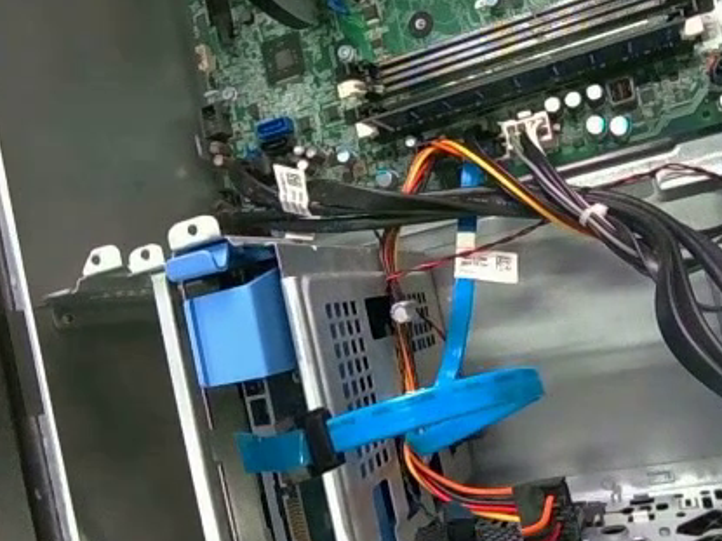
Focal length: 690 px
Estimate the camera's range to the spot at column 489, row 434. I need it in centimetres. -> 33.0cm.
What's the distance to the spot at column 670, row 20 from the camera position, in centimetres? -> 26.9cm.
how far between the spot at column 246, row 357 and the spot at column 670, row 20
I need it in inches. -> 8.4in.
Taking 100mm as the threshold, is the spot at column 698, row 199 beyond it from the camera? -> Yep.
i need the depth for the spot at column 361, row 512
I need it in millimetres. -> 209mm.
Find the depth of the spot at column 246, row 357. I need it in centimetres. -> 19.7cm.
